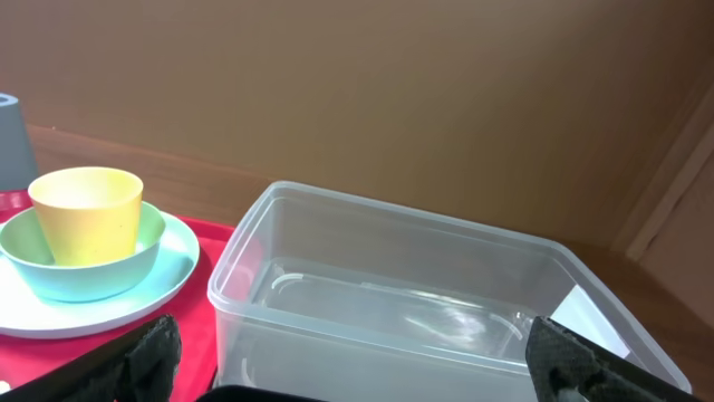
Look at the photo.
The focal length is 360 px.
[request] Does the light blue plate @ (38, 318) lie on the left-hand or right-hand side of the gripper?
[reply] left
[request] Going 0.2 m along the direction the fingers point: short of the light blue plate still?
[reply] no
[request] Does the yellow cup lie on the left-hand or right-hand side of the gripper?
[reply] left
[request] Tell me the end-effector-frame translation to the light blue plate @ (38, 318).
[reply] left 0.240 m / down 0.124 m / forward 0.136 m
